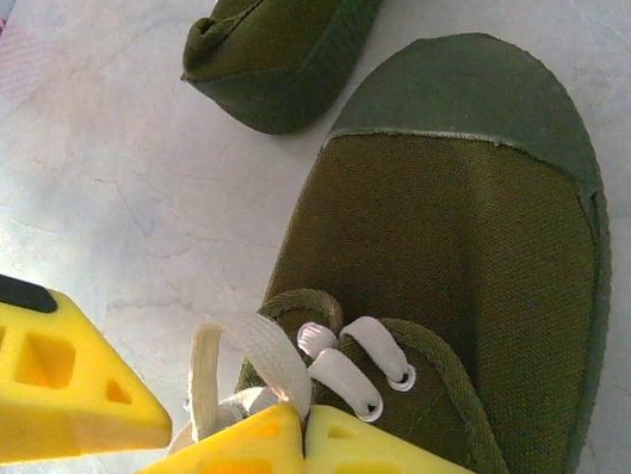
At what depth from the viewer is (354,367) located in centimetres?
12.2

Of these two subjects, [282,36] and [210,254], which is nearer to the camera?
[282,36]

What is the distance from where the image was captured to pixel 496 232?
0.410 feet

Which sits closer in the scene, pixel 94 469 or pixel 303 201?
pixel 303 201

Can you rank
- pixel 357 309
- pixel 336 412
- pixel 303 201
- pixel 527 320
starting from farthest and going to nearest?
pixel 303 201 → pixel 357 309 → pixel 527 320 → pixel 336 412

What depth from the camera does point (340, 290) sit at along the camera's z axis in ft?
0.48

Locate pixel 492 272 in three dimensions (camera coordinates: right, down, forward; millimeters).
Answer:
(46, 9, 123)

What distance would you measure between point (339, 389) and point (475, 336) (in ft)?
0.12

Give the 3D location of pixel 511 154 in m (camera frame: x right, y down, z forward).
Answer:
(0.053, -0.022, 0.129)

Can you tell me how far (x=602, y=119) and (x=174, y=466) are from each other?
0.528 ft

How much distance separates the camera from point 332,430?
0.261 ft

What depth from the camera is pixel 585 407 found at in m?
0.11

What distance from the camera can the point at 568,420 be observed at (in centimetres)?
10.9

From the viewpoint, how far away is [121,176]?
0.31 metres

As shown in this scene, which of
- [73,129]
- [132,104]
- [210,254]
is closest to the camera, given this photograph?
[210,254]

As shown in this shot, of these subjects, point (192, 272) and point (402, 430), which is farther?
point (192, 272)

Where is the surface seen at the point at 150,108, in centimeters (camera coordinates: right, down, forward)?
(-11.0, -8.6, 31.0)

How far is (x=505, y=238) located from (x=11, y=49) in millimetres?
572

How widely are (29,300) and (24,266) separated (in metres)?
0.31

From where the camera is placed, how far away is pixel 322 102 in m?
0.21

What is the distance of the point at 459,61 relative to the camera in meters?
0.15

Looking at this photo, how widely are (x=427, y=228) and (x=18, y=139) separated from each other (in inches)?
17.05

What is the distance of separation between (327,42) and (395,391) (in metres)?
0.14
